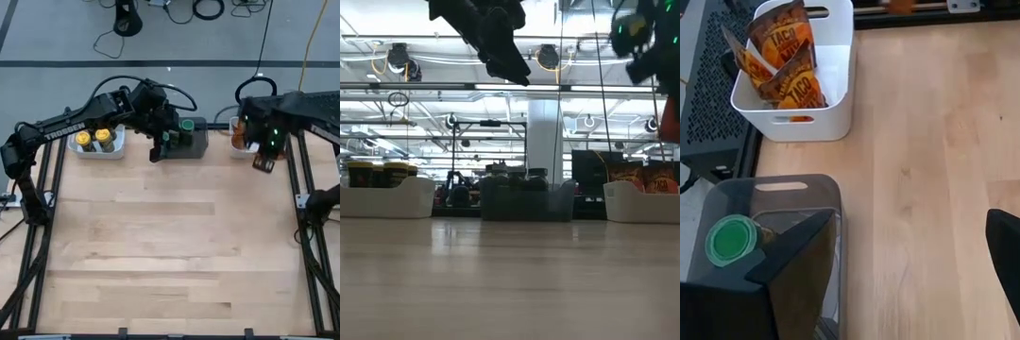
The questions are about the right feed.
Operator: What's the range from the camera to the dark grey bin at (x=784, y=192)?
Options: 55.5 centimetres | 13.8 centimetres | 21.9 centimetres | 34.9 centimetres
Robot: 34.9 centimetres
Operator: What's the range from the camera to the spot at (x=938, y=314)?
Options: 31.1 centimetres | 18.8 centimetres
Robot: 31.1 centimetres
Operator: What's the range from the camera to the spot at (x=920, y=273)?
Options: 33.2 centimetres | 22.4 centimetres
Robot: 33.2 centimetres
